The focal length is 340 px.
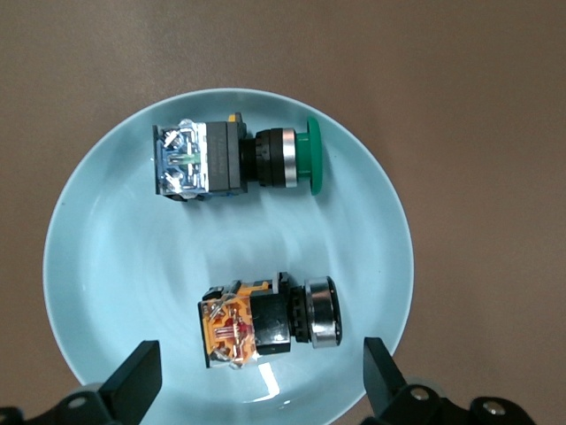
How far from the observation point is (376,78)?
18.8 centimetres

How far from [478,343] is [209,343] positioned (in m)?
0.152

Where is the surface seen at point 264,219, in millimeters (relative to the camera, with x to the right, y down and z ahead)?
(-11, 2, 186)

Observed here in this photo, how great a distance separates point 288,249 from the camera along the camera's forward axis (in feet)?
0.615

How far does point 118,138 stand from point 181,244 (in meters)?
0.062

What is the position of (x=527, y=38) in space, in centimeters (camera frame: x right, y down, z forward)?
(13.6, -10.0, 19.2)

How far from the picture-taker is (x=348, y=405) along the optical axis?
17.7 centimetres

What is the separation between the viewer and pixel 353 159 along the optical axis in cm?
17.6

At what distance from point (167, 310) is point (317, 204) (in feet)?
0.326

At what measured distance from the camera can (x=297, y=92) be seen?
0.187 m

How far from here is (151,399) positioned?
0.140 meters

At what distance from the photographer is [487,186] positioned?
19.3 centimetres

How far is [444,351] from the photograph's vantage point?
19.4 centimetres

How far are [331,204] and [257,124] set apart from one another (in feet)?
0.190

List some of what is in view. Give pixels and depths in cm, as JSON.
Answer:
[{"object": "green switch", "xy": [234, 159], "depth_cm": 15.6}, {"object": "orange switch", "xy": [266, 321], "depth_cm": 15.9}]
